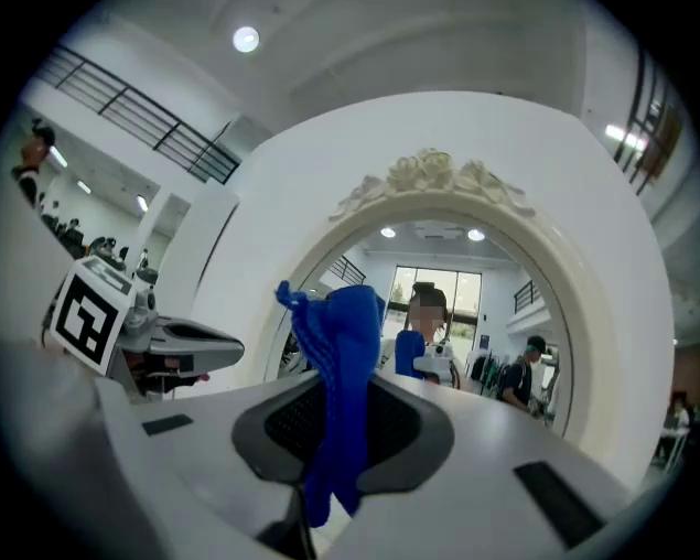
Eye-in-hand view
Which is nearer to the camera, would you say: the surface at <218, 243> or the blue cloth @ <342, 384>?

The blue cloth @ <342, 384>.

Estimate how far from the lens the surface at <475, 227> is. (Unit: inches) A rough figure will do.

8 in.

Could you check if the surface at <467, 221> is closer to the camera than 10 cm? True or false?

False.

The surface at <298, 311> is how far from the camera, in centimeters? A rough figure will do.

10 cm.

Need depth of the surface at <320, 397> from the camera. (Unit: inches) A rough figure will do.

3 in.

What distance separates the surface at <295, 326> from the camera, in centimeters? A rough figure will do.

10 cm.

